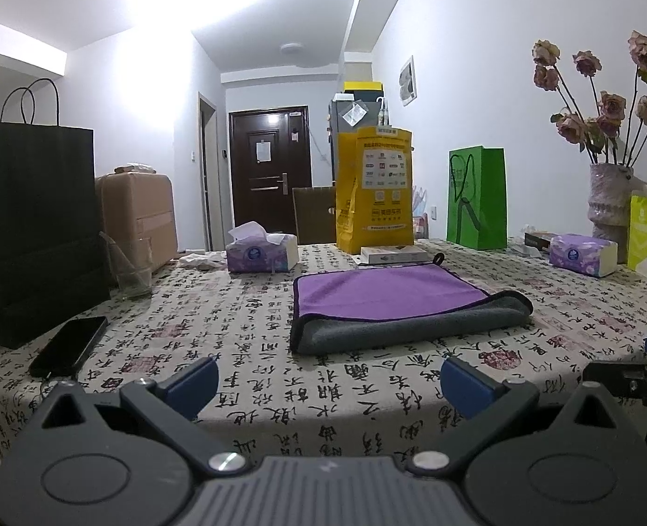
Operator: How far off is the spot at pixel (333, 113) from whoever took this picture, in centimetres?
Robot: about 323 cm
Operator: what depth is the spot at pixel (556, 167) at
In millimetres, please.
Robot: about 955 mm
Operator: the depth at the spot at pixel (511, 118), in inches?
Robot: about 47 in
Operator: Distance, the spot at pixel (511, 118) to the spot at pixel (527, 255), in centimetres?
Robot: about 78 cm
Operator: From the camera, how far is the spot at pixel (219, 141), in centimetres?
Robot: about 442 cm
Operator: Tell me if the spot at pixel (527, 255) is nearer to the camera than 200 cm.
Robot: yes
